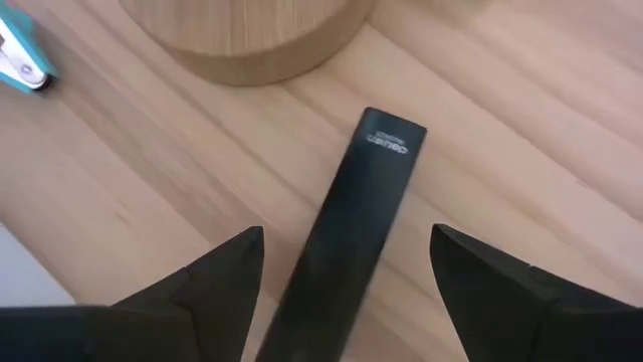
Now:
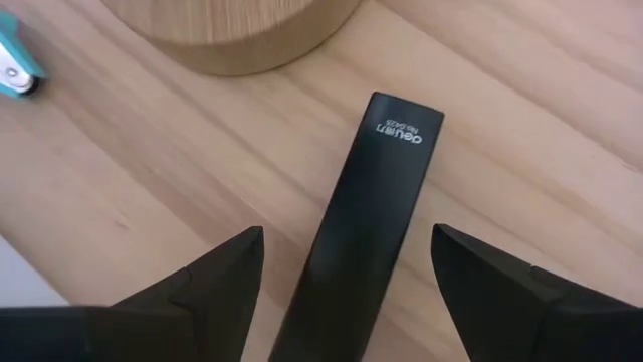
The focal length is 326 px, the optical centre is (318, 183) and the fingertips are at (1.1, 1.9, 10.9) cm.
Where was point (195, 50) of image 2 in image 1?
[213, 61]
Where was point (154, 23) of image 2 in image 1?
[177, 34]
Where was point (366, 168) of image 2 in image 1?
[358, 171]
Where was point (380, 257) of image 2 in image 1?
[365, 256]
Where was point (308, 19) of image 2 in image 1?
[316, 40]
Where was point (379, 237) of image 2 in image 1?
[365, 237]
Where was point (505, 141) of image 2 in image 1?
[479, 156]
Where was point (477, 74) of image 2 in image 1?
[458, 98]
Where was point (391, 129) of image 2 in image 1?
[380, 139]
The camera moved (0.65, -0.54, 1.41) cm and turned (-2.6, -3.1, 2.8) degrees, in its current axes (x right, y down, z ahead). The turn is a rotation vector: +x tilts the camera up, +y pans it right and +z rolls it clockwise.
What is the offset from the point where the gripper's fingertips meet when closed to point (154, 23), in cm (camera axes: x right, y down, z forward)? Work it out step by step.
Same point in image 1: (177, 34)
Lens distortion: small
Without the rotation = (177, 34) rotated by (2.6, 3.1, -2.8) degrees = (187, 26)
Parallax in x = 187 − 154 = 33 px
Pixels from centre = 187 − 318 = -131 px
Depth = (focal length × move right − pixels from centre × move ahead) ÷ parallax = (326 × 0.65 − (-131) × 1.41) ÷ 33 = (211.9 − (-184.71)) ÷ 33 = 396.61 ÷ 33 = 12.0 cm
Right of the camera = (x − centre x) × depth ÷ focal length = (154 − 318) × 12.0 ÷ 326 = -6.0 cm
Down from the camera = (y − centre y) × depth ÷ focal length = (23 − 183) × 12.0 ÷ 326 = -5.9 cm
From the fingertips = (right, down, depth) − fingertips = (-6.0, -5.9, 12.0) − (1.1, 1.9, 10.9) = (-7.1, -7.8, 1.1) cm
Between the fingers? no
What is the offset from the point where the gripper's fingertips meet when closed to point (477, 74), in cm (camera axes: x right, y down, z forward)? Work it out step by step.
Same point in image 1: (458, 98)
Lens distortion: small
Without the rotation = (458, 98) rotated by (2.6, 3.1, -2.8) degrees = (477, 72)
Parallax in y = 72 − 74 = -2 px, too small to triangulate
Depth by eye ≈ 14.1 cm
Right of the camera = (x − centre x) × depth ÷ focal length = (477 − 318) × 14.1 ÷ 326 = 6.9 cm
Down from the camera = (y − centre y) × depth ÷ focal length = (74 − 183) × 14.1 ÷ 326 = -4.7 cm
From the fingertips = (right, down, depth) − fingertips = (6.9, -4.7, 14.1) − (1.1, 1.9, 10.9) = (5.8, -6.6, 3.2) cm
Between the fingers? no
